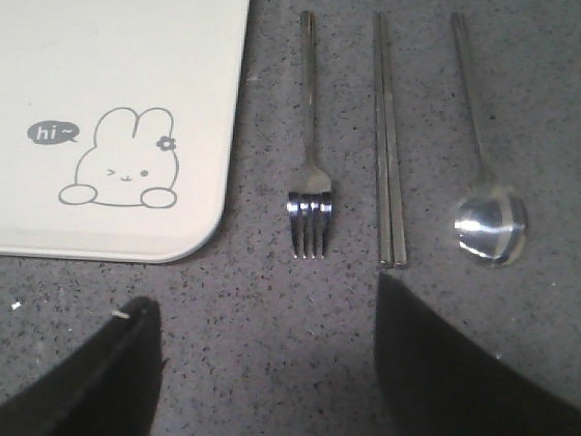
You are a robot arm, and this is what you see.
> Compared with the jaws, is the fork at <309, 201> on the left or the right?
Right.
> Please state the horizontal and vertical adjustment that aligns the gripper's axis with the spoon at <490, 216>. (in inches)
Right by 4.7 inches / down by 1.6 inches.
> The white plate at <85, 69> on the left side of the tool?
Yep.
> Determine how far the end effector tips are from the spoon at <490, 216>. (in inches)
About 7.9 inches.
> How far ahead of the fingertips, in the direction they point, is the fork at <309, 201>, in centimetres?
About 16.6 centimetres.
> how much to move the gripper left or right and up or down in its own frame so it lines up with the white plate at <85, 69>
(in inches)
Left by 4.8 inches / up by 1.0 inches.
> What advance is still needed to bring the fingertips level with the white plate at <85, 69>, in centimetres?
About 24.9 centimetres.
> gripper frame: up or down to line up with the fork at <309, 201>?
Down.
